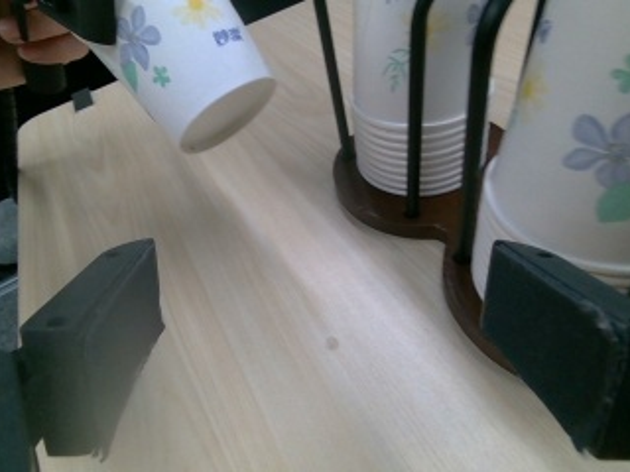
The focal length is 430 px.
is the surface at <77, 238> more distant from the lens than the surface at <2, 44>
Return a boolean.
Answer: true
is the surface at <319, 124> more distant from the lens than the surface at <597, 335>
Return a boolean.
Answer: true
is the surface at <603, 406> more distant from the lens than the surface at <489, 203>
Return a boolean.
Answer: false
please estimate depth for the surface at <546, 354>
In m, please.
Answer: 0.081
Work out how far the surface at <77, 238> is from the surface at <546, 354>. In m, please.
Answer: 0.291
